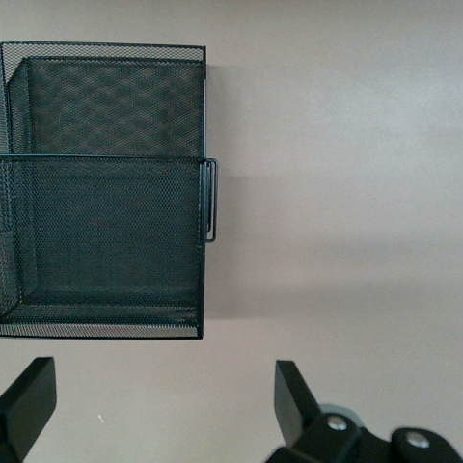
**How much more forward travel do the fingers need to be level with the basket located at x=93, y=177? (Unit: cm) A rough figure will do.**
38 centimetres

**left or right to line up w/ the basket located at x=93, y=177?**
left

**In its own camera frame, must the tool tip rise or drop to point straight at the basket located at x=93, y=177?**
up

